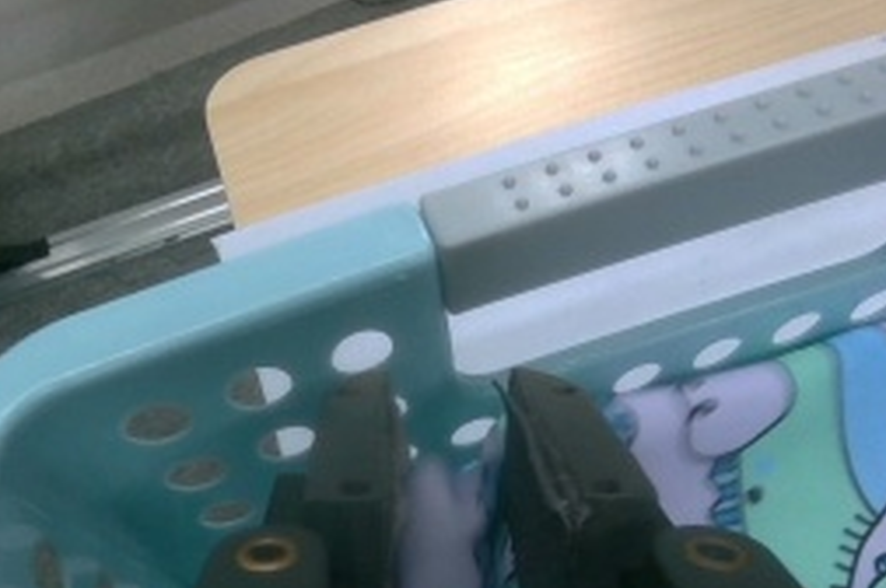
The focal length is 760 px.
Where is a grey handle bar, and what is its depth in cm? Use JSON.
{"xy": [716, 169], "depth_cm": 9.9}
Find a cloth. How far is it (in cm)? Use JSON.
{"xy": [824, 495], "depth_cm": 11.1}
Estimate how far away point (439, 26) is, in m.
0.28
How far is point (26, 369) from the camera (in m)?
0.10
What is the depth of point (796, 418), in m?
0.12
